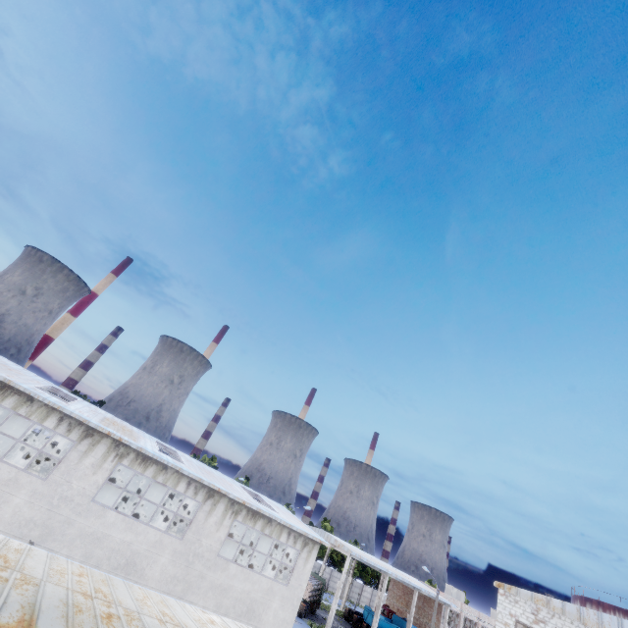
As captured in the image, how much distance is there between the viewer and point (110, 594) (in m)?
7.80

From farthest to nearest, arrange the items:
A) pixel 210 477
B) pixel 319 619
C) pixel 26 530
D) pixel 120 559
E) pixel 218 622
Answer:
pixel 319 619, pixel 210 477, pixel 120 559, pixel 26 530, pixel 218 622

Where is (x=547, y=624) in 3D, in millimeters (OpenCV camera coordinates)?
(17697, 23583, 23844)

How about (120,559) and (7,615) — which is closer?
(7,615)

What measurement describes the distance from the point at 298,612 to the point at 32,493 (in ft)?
116

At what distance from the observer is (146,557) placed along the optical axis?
17.4 m

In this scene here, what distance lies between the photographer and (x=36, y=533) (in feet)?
50.5

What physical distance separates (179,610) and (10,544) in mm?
4834

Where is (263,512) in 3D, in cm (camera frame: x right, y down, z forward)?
(-335, 1319, 2084)

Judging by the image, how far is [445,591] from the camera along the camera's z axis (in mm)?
54500

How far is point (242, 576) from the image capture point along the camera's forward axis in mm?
19578

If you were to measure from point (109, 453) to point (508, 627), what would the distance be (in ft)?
109

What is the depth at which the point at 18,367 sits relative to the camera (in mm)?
21609

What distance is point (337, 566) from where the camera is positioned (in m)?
69.3

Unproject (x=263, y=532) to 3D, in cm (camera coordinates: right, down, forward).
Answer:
(-336, 1453, 2089)

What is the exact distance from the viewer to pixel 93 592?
7410mm

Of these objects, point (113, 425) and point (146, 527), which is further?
point (113, 425)

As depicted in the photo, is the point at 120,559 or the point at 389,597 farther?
the point at 389,597

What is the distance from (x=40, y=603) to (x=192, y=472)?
15.3m

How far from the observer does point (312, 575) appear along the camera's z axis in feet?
140

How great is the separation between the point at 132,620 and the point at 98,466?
1333cm

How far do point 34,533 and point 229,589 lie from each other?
433 inches

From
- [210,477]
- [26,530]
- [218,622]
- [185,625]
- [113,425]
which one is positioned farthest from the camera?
[210,477]
